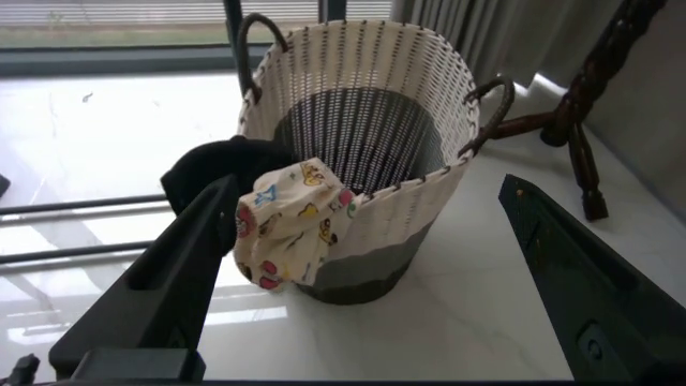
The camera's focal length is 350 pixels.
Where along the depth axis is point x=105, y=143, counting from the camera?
105.0 centimeters
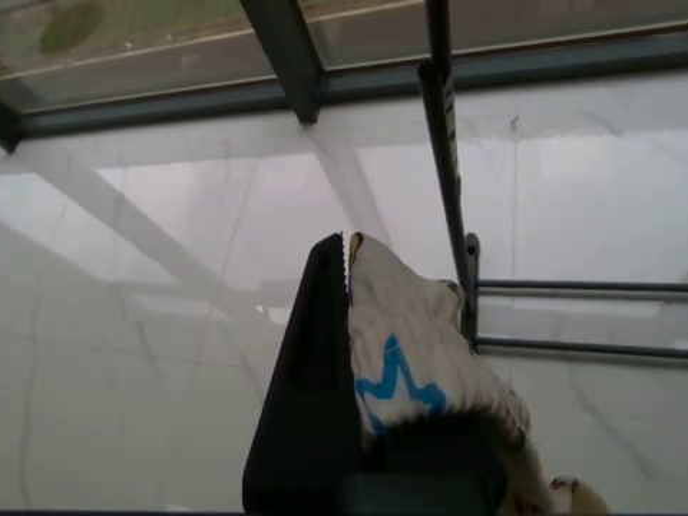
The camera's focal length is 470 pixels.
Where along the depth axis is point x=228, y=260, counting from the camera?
141.0 centimeters
